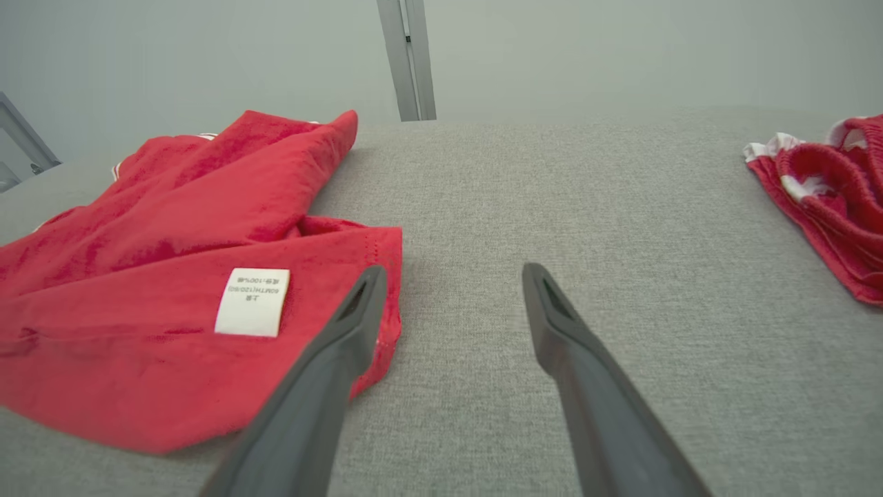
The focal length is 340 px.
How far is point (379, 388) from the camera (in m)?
0.155
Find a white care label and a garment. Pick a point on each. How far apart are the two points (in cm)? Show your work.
White care label: pixel (250, 313), depth ≈ 15.5 cm
Garment: pixel (124, 373), depth ≈ 14.5 cm
Gap across the image ≈ 5.9 cm
Depth gap = 15.5 − 14.5 = 1.0 cm
Total distance = √(gap across the image² + depth gap²) = √(5.9² + 1.0²) = 6.0 cm
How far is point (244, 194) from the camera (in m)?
0.209
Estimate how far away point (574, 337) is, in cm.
7.9
